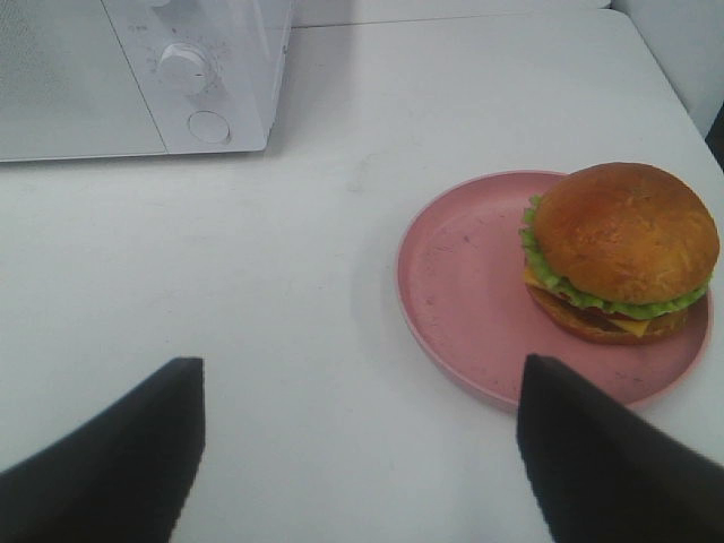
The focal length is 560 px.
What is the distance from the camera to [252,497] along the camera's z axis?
34.0cm

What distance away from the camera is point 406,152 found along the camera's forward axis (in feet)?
1.733

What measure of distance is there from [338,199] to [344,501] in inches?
9.88

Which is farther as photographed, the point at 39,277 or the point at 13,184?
the point at 13,184

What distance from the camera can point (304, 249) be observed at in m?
0.461

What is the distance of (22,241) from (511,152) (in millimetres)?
438

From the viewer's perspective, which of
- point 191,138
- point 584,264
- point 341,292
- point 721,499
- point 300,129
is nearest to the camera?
point 721,499

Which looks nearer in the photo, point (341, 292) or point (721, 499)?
point (721, 499)

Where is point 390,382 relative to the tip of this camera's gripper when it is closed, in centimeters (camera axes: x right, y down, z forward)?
(1.9, 5.7, 25.8)

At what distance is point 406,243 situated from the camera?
431 millimetres

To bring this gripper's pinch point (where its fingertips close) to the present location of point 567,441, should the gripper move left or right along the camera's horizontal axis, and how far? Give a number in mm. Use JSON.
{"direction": "right", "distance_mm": 35}

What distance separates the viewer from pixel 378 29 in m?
0.672

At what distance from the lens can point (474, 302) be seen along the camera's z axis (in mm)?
412

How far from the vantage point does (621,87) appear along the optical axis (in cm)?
57.1

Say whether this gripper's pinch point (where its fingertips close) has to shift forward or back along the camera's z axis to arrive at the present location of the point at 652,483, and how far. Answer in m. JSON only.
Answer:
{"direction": "back", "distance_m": 0.048}

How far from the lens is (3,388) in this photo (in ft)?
1.320

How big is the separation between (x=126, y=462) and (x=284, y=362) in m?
0.317

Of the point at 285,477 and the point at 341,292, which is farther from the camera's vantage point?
the point at 341,292

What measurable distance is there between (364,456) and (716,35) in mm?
469

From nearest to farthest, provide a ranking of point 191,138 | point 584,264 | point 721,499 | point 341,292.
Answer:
point 721,499
point 584,264
point 341,292
point 191,138

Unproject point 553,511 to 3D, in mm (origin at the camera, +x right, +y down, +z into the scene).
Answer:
(35, 48, 104)

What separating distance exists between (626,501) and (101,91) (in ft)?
1.632

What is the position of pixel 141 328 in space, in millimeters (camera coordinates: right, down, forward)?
(-164, 58, 423)

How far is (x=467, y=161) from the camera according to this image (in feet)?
1.690

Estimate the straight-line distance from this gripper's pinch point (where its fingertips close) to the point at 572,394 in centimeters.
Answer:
4.3

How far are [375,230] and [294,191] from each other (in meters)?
0.088

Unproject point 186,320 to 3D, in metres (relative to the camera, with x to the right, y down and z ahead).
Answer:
(-0.132, 0.052, 0.425)
